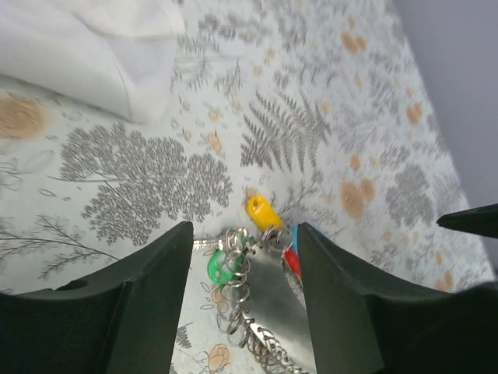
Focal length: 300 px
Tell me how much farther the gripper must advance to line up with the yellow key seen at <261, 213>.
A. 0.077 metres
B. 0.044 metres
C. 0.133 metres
A.
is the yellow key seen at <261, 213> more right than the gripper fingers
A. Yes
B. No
A.
